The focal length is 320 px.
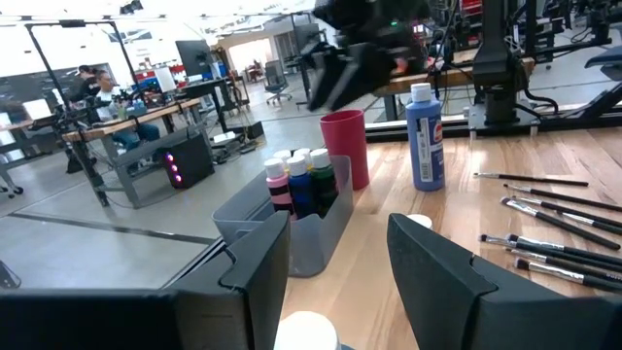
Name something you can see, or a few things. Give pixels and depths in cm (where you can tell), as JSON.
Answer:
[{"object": "red cup", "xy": [345, 146], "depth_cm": 52.3}, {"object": "white bottle cap", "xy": [306, 333]}]

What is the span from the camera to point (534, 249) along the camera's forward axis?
0.328 meters

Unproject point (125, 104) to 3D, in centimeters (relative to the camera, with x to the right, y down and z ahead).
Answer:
(-183.7, -72.2, 306.9)

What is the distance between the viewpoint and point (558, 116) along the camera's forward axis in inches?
24.85

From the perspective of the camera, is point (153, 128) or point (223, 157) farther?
point (223, 157)

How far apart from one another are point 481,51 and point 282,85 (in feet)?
16.692

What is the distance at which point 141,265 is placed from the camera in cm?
212.4

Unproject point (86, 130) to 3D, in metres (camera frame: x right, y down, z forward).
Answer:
(-2.030, -0.424, 2.791)

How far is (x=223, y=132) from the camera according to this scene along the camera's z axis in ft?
15.956

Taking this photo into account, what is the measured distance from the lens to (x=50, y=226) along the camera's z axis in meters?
3.205

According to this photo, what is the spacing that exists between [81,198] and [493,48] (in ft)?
14.948

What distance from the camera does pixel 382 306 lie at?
1.011 ft

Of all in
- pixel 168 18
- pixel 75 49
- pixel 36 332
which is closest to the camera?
pixel 36 332

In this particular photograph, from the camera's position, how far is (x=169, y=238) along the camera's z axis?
241.8 centimetres

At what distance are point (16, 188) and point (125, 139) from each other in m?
2.522

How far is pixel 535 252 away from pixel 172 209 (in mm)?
3068

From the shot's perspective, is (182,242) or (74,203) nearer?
(182,242)

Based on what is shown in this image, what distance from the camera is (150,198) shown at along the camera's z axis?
334.1 centimetres
